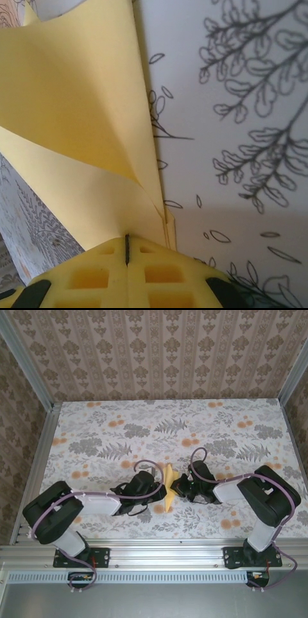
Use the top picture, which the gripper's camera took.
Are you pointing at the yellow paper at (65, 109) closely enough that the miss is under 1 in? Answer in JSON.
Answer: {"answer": false}
